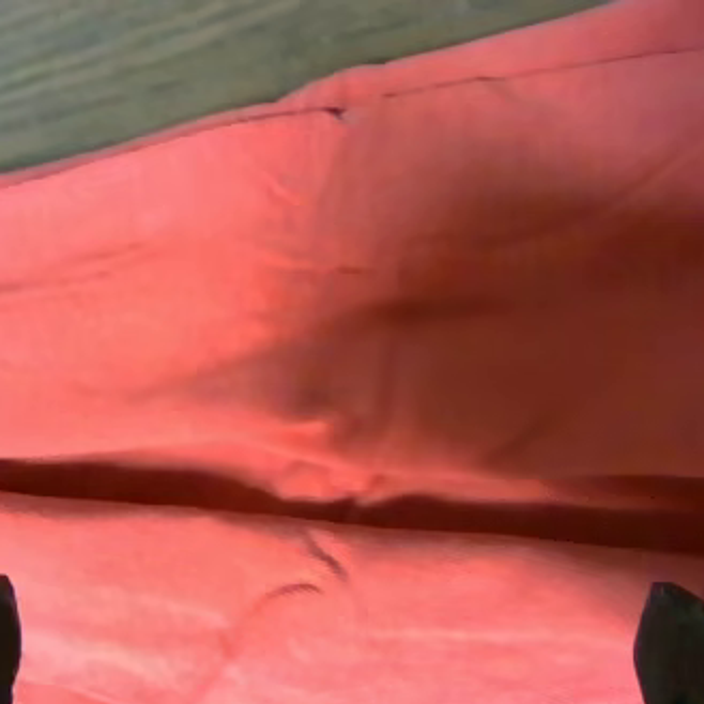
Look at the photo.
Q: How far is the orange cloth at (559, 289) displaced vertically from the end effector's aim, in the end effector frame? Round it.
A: Up by 1 inch.
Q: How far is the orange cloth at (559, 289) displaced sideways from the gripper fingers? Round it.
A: Right by 2 inches.
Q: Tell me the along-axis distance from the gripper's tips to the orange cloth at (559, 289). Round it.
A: ~3 inches.
